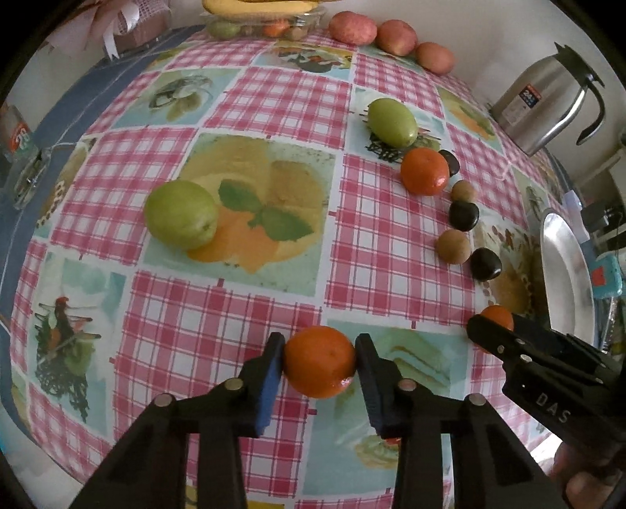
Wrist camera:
Q1. How far from the camera would you say point x=223, y=233 is (centimetres)? Round it.
A1. 14 centimeters

Q2. closer one? point x=204, y=340 / point x=237, y=170
A2. point x=204, y=340

Q3. Where along the depth axis is the orange mandarin at x=319, y=362, counting from the camera (centimetres)? Round it.
A3. 10 centimeters

Q4. Camera distance of point x=119, y=345 (centimetres)? Round it.
A4. 11 centimeters

Q5. Calculate the distance from the orange mandarin at x=319, y=362 to point x=497, y=322. Give it in centimetres. Round it.
A5. 13 centimeters

Q6. How far is point x=237, y=170 away from point x=119, y=345 (centimetres)? Round it.
A6. 14 centimeters

Q7. Point x=302, y=169 from point x=204, y=340, distance (centimetres)? Round it.
A7. 13 centimeters

Q8. Which is nearest the camera out of point x=302, y=169 and point x=161, y=268?
A8. point x=161, y=268

